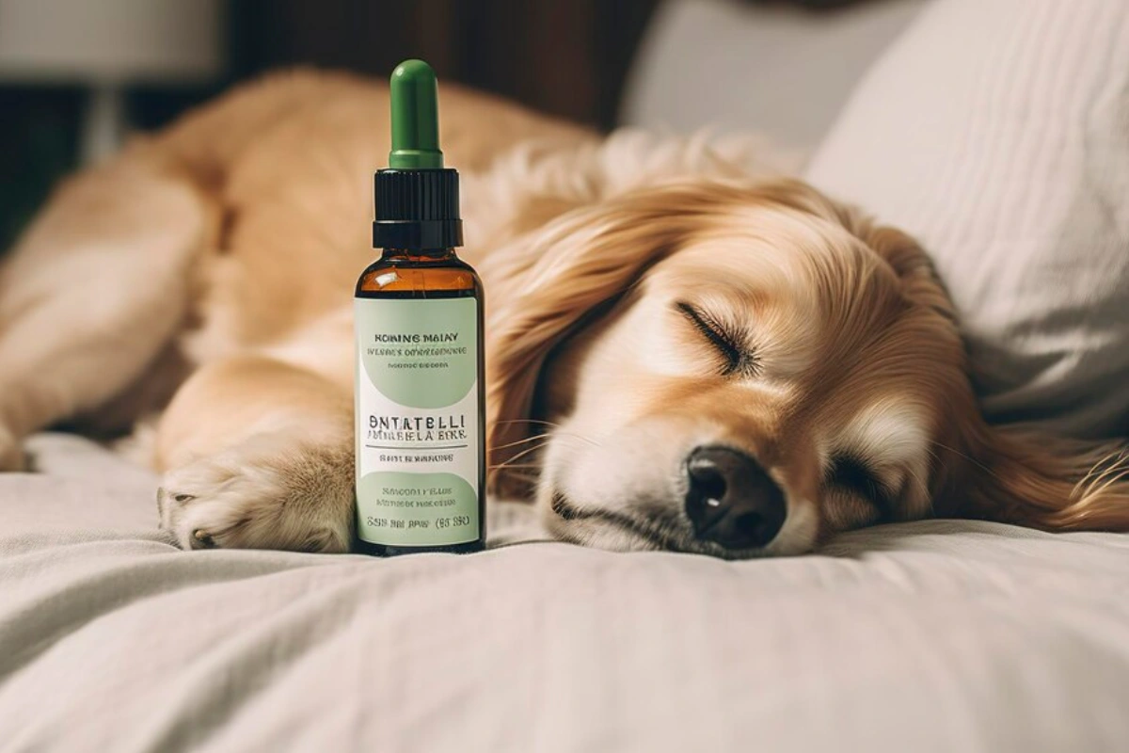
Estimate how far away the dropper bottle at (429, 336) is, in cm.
32.5
